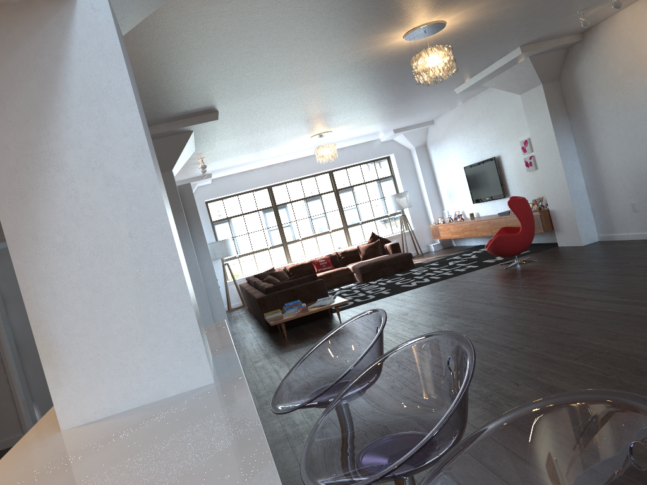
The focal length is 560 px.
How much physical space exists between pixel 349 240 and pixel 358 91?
20.9 feet

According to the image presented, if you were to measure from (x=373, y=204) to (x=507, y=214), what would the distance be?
4.15 meters

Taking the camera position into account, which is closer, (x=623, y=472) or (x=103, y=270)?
(x=623, y=472)

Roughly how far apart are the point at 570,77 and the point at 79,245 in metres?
8.03

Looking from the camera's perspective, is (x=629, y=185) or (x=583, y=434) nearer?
(x=583, y=434)

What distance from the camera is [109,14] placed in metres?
2.23

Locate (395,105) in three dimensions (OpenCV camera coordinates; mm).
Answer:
(1224, -2345, 9563)

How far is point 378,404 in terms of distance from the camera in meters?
1.58

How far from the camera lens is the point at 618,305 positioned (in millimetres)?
4905

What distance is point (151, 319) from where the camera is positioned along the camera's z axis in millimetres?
2237

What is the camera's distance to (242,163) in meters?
11.6

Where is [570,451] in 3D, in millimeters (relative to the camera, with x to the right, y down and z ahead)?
(399, 338, 905)

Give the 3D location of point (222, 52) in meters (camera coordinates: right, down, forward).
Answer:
(-0.86, -1.61, 4.74)

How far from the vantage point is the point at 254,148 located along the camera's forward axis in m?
10.1

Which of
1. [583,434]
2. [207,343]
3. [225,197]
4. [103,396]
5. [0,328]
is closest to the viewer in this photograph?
[583,434]

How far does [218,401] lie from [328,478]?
0.77 m

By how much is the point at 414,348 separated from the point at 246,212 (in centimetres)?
1200

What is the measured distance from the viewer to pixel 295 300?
831 cm

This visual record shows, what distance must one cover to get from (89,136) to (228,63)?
3.12 meters

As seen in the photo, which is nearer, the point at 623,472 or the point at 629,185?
the point at 623,472

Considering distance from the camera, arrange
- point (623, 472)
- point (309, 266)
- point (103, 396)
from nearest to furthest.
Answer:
point (623, 472), point (103, 396), point (309, 266)

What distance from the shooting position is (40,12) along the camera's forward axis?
2.18m

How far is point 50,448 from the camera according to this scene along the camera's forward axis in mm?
1966
